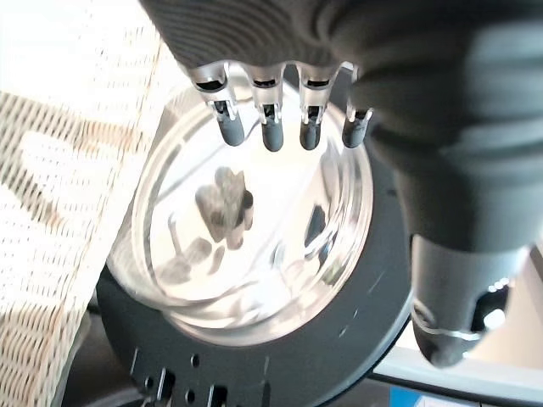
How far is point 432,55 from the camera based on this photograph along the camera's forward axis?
0.046m

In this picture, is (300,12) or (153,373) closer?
(300,12)

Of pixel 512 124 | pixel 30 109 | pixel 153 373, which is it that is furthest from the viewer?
pixel 153 373

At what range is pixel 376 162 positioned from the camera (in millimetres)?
252

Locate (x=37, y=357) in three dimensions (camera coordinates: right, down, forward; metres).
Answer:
(-0.196, 0.114, 0.216)

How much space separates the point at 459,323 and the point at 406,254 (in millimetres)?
166

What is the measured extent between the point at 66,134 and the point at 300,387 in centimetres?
31.0

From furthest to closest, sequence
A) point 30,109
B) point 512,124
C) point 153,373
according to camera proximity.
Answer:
point 153,373 > point 30,109 > point 512,124

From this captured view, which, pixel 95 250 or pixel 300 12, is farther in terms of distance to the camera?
pixel 95 250

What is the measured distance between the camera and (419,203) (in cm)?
6.3

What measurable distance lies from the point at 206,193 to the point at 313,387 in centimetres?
20.9

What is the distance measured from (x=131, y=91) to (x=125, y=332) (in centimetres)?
25.7

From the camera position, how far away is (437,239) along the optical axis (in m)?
0.064

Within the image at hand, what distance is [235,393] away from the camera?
0.244 metres

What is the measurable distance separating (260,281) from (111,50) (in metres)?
0.271

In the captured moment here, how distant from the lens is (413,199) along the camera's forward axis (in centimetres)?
6.4

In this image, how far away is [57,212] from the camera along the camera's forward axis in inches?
9.49

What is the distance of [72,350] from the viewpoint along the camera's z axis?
0.730 ft

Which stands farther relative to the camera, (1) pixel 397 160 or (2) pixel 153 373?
(2) pixel 153 373

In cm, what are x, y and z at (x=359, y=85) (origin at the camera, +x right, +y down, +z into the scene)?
(1.8, -3.0, 6.0)

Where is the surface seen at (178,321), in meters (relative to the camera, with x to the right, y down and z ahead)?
(-0.104, 0.109, 0.280)

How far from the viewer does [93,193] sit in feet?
0.780

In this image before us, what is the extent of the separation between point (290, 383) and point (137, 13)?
0.381 metres
